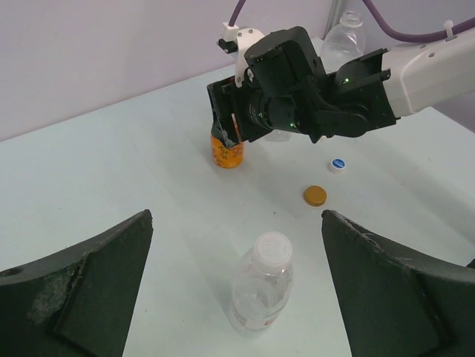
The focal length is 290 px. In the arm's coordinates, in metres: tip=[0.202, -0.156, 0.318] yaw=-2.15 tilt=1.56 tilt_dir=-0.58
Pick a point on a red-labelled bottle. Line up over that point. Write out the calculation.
Red-labelled bottle: at (261, 291)
Spot straight below the gripper: (235, 337)
Offset right in the image ≈ 0.025 m
Offset up in the image ≈ 0.013 m
Image right, in the arm's axes = (cos(yaw), sin(yaw)) = (cos(-2.15), sin(-2.15)) = (-0.547, -0.837)
Image up, in the arm's axes = (-sin(yaw), cos(yaw)) = (0.837, -0.547)
Move = offset right * image right + offset up * image up = 0.025 * (-0.547, -0.837) + 0.013 * (0.837, -0.547) = (-0.003, -0.028) m
Target = tip + move = (0.202, -0.156) + (-0.003, -0.028) = (0.199, -0.184) m
Length of the move = sqrt((-0.003)^2 + (-0.028)^2) = 0.028 m
Lined up before the move (within 0.02 m)? 0.028 >= 0.02, so no
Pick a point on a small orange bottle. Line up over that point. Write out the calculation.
Small orange bottle: at (228, 155)
Spot straight below the gripper: (235, 337)
Offset right in the image ≈ -0.017 m
Offset up in the image ≈ 0.302 m
Image right, in the arm's axes = (cos(yaw), sin(yaw)) = (cos(-2.15), sin(-2.15)) = (-0.547, -0.837)
Image up, in the arm's axes = (-sin(yaw), cos(yaw)) = (0.837, -0.547)
Move = offset right * image right + offset up * image up = -0.017 * (-0.547, -0.837) + 0.302 * (0.837, -0.547) = (0.262, -0.151) m
Target = tip + move = (0.202, -0.156) + (0.262, -0.151) = (0.464, -0.307) m
Length of the move = sqrt(0.262^2 + (-0.151)^2) = 0.302 m
Lined up before the move (within 0.02 m)? 0.302 >= 0.02, so no
